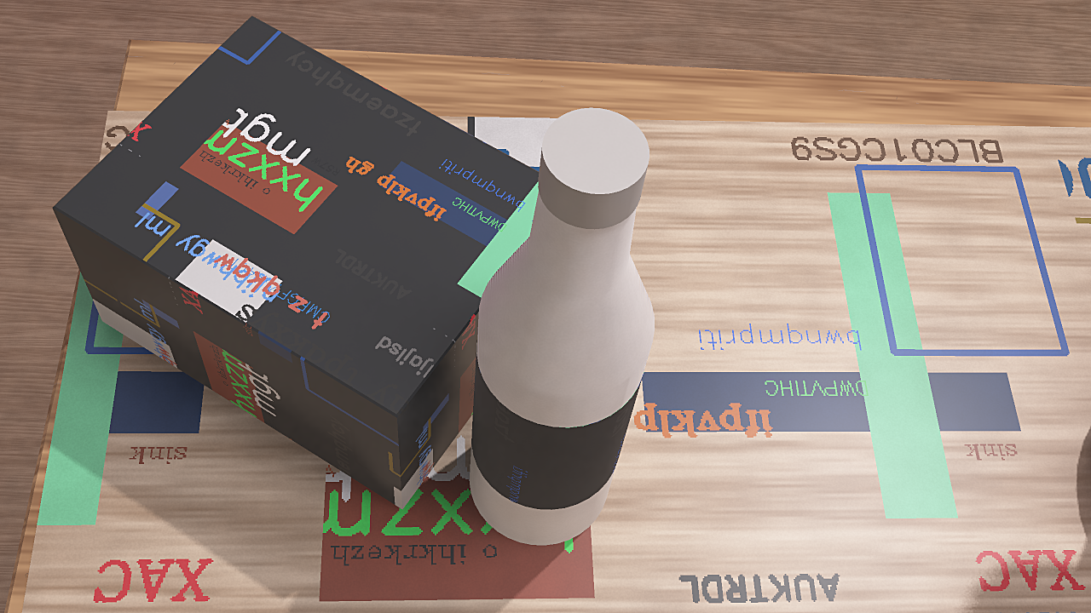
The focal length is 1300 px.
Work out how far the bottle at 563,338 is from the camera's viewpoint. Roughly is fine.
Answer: 41 cm.
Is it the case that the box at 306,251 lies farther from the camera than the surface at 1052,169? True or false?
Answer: False.
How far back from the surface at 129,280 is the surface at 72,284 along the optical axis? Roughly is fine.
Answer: 99 cm.
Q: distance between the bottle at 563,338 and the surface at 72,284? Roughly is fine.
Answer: 123 cm.
